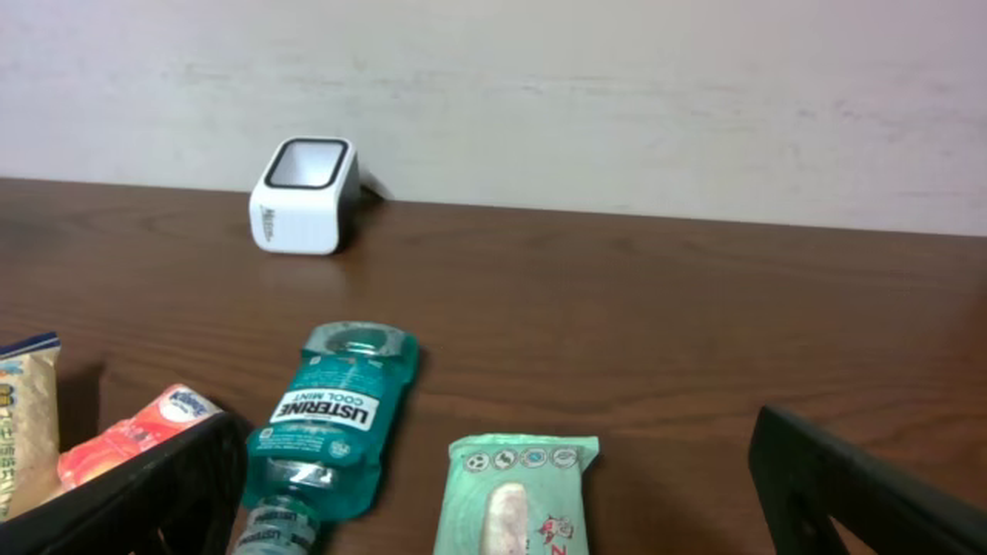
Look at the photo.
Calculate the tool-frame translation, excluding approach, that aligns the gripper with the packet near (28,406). Left 25.5 cm / down 10.8 cm.
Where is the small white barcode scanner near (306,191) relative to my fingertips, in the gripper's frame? Left 17.7 cm / down 5.4 cm / forward 39.3 cm.
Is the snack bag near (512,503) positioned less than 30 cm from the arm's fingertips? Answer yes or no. Yes.
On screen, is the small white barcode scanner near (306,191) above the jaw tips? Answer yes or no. Yes.
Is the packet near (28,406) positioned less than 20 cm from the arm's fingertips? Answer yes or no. No.
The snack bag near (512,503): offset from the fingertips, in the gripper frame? Right 1.1 cm / down 12.2 cm / forward 9.5 cm.
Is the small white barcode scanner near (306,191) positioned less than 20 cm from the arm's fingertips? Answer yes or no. No.
